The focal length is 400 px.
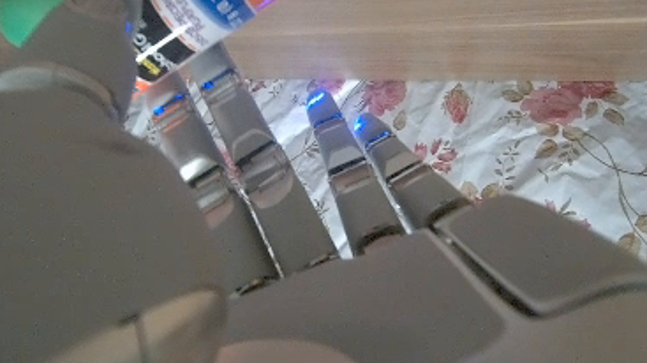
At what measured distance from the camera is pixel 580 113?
46.4cm

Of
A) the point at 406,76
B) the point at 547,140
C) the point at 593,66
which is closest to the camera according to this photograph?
the point at 593,66

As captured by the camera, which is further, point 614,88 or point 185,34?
point 614,88

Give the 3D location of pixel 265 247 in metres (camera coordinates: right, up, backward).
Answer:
(-0.016, -0.016, -0.106)

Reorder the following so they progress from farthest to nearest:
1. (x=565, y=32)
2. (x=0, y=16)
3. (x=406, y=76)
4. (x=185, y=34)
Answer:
(x=406, y=76)
(x=565, y=32)
(x=0, y=16)
(x=185, y=34)

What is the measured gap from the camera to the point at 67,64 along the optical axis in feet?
0.23

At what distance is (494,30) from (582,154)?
187mm

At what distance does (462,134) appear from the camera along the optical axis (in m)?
0.50

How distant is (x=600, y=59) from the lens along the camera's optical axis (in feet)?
1.33

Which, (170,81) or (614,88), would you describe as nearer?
(170,81)

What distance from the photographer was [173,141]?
12.8cm

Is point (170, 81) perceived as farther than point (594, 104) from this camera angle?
No

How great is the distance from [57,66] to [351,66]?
0.46 meters

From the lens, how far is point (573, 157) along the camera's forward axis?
455 mm

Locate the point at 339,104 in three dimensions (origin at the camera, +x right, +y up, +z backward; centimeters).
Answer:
(2.1, 10.3, -57.4)

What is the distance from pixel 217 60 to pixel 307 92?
46.1 centimetres

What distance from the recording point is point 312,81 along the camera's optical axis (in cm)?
58.4

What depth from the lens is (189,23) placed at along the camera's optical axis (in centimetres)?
11.3

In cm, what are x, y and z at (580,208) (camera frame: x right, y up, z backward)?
(27.8, -2.7, -44.2)

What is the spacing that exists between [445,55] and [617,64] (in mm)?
170

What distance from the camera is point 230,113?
0.12 metres

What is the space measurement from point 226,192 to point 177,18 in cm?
4.9

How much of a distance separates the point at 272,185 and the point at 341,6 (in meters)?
0.27
